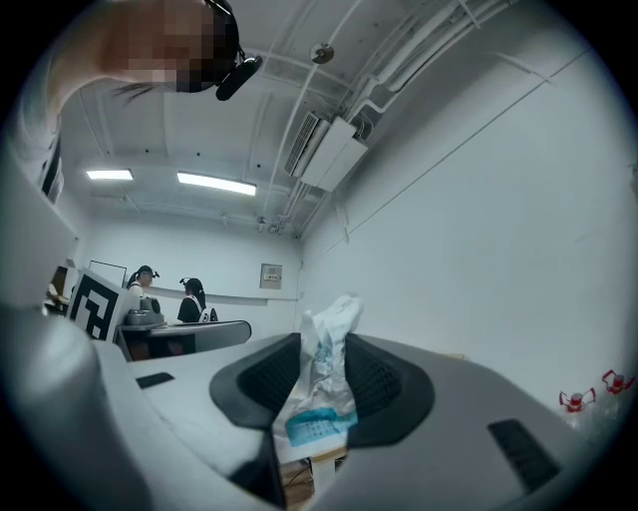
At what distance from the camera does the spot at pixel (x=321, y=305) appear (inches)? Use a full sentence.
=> From where the picture was taken, the spot at pixel (x=321, y=305) is about 97.7 in away.
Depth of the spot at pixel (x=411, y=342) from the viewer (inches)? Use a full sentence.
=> The spot at pixel (x=411, y=342) has a depth from the camera of 40.1 in.
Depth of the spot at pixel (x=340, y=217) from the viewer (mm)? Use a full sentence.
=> Looking through the camera, the spot at pixel (x=340, y=217) is about 2181 mm away.
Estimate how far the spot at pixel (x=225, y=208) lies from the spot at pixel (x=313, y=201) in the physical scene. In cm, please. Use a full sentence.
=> The real-world distance between the spot at pixel (x=313, y=201) and the spot at pixel (x=225, y=208) is approximately 186.4 cm.
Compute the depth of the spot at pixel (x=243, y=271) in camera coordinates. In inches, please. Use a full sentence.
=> From the lens, the spot at pixel (x=243, y=271) is about 117.0 in away.
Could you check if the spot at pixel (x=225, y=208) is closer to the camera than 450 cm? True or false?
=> True.
